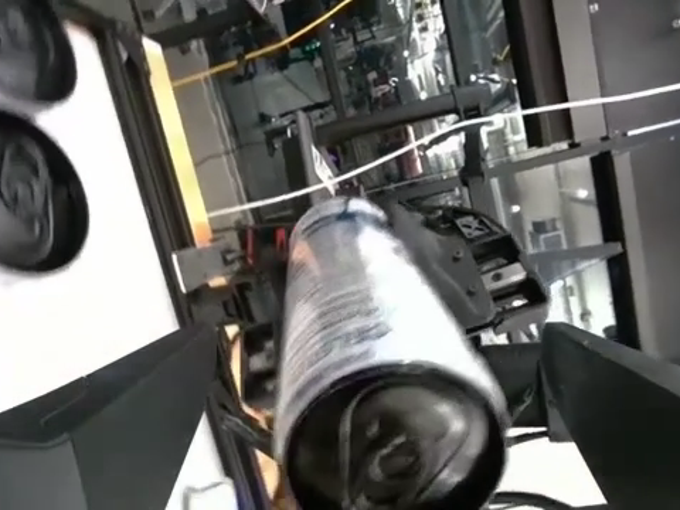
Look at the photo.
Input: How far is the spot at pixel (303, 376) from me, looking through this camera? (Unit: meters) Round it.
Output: The spot at pixel (303, 376) sits about 0.10 meters away.
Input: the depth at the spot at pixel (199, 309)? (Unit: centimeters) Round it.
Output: Roughly 59 centimeters.
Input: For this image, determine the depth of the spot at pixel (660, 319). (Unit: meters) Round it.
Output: Depth: 3.18 meters.
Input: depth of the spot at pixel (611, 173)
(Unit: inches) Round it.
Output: About 120 inches from the camera.
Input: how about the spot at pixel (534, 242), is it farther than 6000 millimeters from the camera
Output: no
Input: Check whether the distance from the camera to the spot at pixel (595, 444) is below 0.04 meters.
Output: no
